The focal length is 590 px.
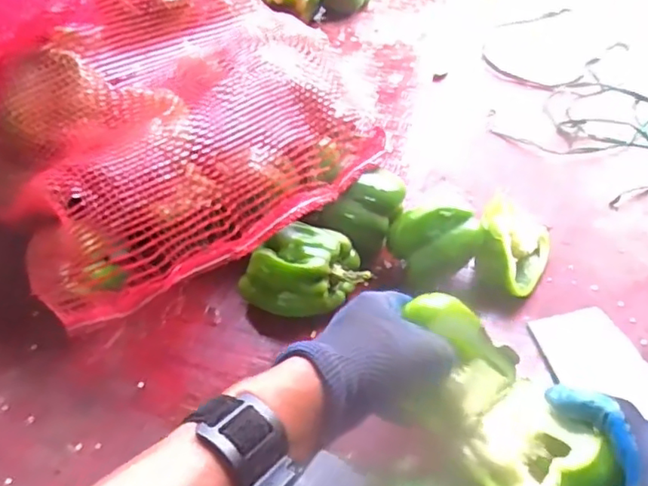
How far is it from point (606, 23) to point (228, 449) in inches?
32.31

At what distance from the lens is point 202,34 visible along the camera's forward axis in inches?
24.78

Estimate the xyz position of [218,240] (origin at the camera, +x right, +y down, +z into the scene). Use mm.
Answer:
(-87, -2, 499)

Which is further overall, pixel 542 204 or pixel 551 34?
pixel 551 34

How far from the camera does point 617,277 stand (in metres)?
0.555

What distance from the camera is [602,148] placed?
0.676 meters

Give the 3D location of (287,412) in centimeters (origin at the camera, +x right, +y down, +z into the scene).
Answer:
(-1.9, 9.0, 31.7)

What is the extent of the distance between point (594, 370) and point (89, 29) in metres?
0.542

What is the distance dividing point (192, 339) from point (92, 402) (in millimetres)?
99

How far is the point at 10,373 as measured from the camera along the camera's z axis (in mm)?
567

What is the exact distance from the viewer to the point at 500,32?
2.871ft

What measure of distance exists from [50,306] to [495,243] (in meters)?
0.397

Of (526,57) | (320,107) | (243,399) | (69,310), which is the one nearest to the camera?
(243,399)

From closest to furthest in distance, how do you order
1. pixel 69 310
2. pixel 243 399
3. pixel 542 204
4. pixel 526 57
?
pixel 243 399 → pixel 69 310 → pixel 542 204 → pixel 526 57

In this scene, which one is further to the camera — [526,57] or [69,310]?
[526,57]

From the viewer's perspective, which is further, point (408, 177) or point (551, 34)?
point (551, 34)

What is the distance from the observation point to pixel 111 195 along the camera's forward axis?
0.459m

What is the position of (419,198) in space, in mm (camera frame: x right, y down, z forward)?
(110, -51, 670)

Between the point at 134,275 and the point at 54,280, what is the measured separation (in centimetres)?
9.7

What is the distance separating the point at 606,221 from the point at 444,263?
0.652 ft

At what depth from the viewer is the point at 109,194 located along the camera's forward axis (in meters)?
0.459

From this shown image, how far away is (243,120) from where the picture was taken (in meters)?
0.530

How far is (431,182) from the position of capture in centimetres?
68.1
